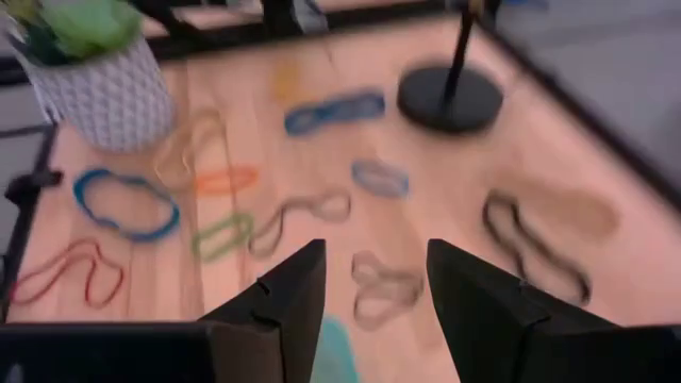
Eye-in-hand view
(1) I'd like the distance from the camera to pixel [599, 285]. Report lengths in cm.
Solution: 34.7 centimeters
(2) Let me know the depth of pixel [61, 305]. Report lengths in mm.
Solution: 336 millimeters
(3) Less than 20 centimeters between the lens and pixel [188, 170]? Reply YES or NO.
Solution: NO
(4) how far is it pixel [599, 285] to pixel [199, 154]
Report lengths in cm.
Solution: 48.8 centimeters
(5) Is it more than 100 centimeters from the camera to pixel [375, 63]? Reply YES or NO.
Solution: NO
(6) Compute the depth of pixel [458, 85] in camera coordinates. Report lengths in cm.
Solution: 50.3 centimeters
